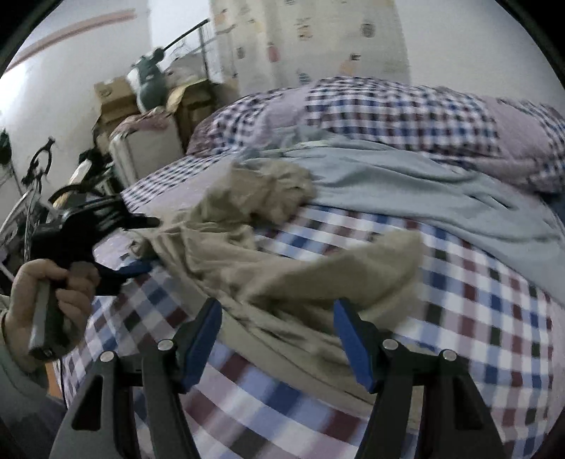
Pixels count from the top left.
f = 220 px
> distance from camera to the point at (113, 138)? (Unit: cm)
Looking through the camera, the point at (113, 138) is about 93.1 centimeters away.
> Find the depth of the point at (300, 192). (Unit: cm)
The point at (300, 192) sits 38.2 centimeters from the camera.
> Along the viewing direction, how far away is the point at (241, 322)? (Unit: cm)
Seen from the camera, the point at (241, 322) lies at a depth of 19.5 centimeters.
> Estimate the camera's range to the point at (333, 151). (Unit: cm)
The point at (333, 151) appears at a camera distance of 52.8 centimeters.
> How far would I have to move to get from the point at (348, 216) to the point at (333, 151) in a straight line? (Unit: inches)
The point at (348, 216) and the point at (333, 151) are 11.1 inches apart.
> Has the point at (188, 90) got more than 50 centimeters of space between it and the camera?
Yes.
